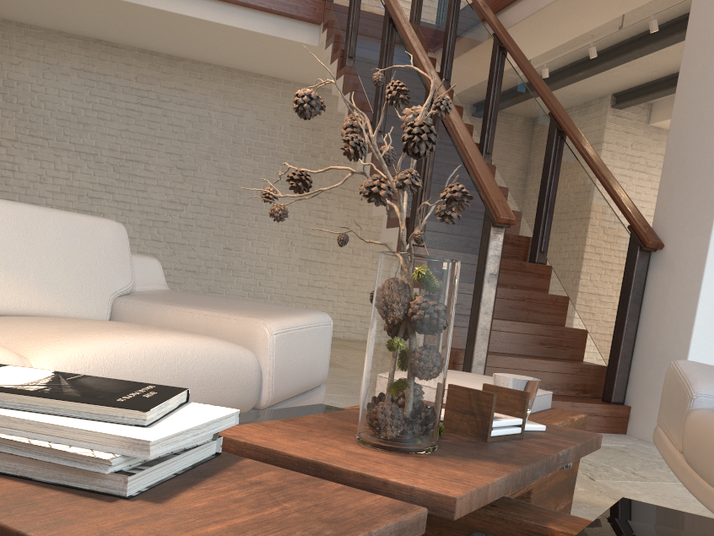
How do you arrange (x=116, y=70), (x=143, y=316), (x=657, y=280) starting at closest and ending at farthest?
(x=143, y=316) < (x=657, y=280) < (x=116, y=70)

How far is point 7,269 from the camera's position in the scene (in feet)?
7.53

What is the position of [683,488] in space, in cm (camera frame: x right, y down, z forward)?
(127, 85, 274)

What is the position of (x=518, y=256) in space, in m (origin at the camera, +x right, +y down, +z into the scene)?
(1.11, -0.08, 5.15)

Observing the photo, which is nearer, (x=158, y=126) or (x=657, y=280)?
(x=657, y=280)

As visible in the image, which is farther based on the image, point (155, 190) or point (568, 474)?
point (155, 190)

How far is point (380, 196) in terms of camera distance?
1.09 m

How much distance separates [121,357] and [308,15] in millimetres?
6253

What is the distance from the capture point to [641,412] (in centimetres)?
389

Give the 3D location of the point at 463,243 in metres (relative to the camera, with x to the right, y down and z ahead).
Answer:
(0.58, -0.13, 4.09)

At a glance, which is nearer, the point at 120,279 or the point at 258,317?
the point at 258,317

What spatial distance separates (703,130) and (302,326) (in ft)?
8.38

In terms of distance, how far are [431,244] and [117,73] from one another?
5.27 m

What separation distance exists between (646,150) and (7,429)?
8.85 meters

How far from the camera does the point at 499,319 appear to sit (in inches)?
172

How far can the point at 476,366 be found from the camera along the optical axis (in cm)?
373

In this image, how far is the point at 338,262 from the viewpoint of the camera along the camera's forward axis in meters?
9.18

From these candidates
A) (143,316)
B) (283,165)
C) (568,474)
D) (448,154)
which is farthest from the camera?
(283,165)

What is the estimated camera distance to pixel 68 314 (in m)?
2.44

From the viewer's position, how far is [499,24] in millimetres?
6120

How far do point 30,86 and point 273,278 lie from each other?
317cm

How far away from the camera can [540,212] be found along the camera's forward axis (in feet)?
16.5

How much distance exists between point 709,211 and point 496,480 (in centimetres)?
324
